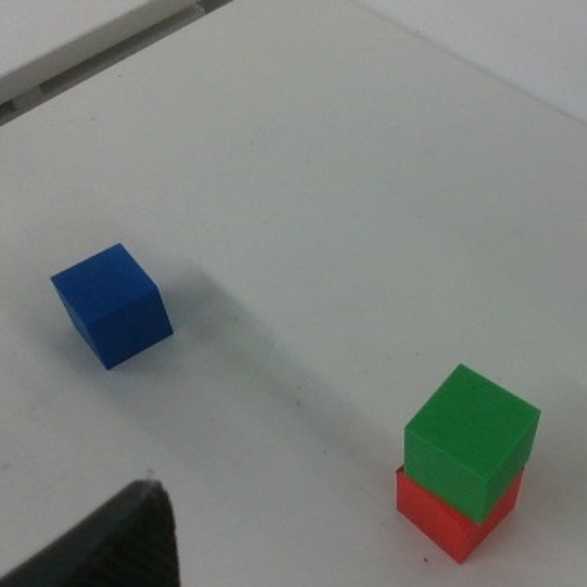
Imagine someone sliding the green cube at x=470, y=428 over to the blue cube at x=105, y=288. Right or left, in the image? Left
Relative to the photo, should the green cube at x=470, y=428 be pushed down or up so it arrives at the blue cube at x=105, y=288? Up
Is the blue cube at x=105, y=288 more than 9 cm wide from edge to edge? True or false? False
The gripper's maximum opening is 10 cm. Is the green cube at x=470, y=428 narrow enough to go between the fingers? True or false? True
